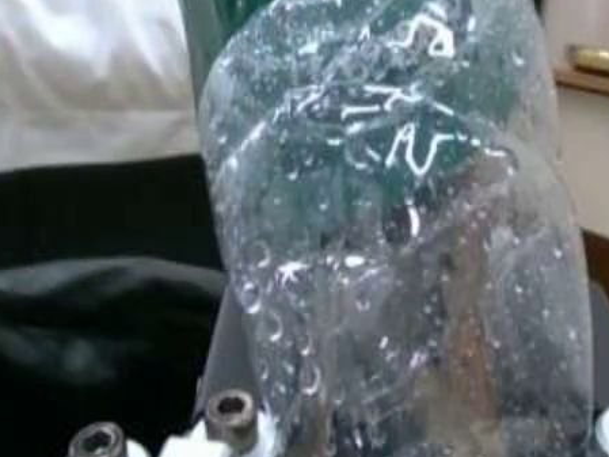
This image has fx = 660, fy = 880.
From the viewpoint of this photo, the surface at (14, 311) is 26.5 cm away.
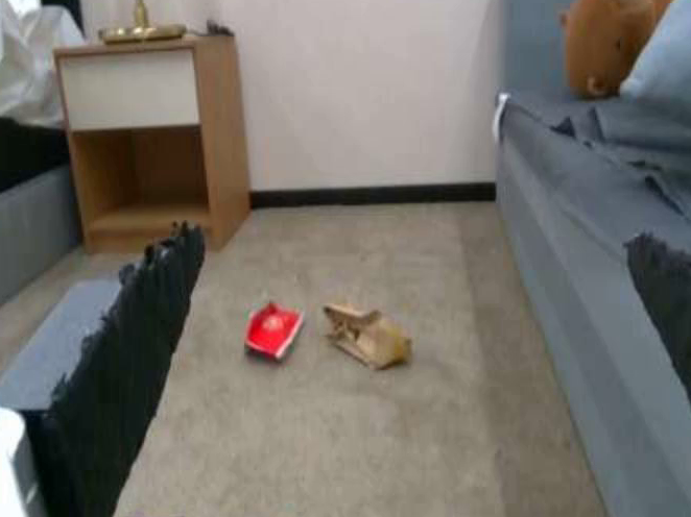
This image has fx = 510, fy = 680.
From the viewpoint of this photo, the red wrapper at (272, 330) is 99.8 cm away.
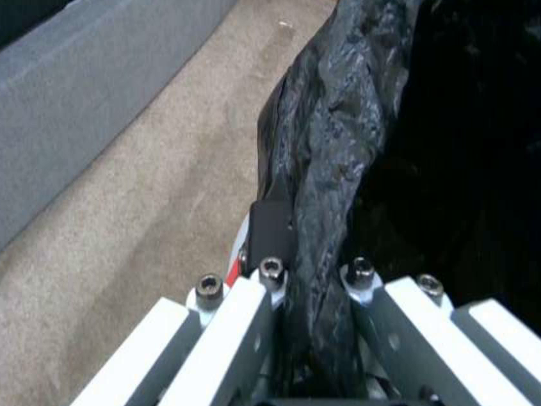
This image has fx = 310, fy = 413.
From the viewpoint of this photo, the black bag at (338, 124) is 10.7 cm away.
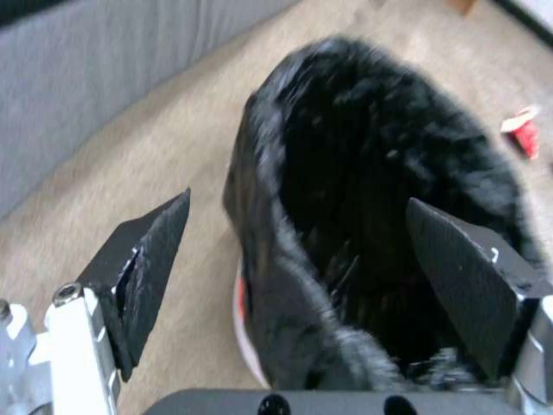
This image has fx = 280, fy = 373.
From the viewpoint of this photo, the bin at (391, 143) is 32.9 cm away.
